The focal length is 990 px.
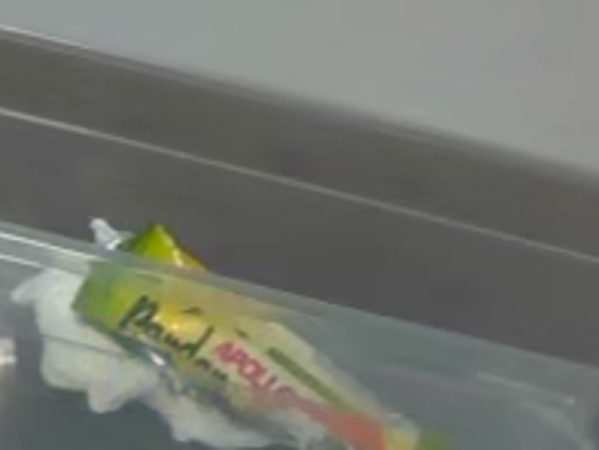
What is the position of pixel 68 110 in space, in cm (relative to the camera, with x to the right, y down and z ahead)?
(-8.5, -4.2, 35.5)

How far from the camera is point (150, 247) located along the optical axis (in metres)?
0.333

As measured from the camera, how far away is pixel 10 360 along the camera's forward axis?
0.313 m

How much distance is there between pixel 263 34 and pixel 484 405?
303mm

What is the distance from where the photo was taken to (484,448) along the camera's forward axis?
1.249 ft

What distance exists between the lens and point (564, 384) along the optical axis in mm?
359

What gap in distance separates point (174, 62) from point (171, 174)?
25.4 cm

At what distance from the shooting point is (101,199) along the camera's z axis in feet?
1.231

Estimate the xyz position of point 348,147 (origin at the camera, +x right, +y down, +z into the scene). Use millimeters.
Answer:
(16, -29, 377)

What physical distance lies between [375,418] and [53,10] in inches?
13.83

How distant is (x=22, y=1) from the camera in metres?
0.583

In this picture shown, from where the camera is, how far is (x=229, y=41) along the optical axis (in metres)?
0.608

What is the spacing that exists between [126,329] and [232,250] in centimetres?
8.2

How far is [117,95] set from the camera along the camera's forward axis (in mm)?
355

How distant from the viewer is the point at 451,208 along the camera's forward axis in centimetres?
39.2

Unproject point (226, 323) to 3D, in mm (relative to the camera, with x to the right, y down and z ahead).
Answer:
(-26, 33, 340)

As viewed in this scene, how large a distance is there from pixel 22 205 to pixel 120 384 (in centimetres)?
9.1
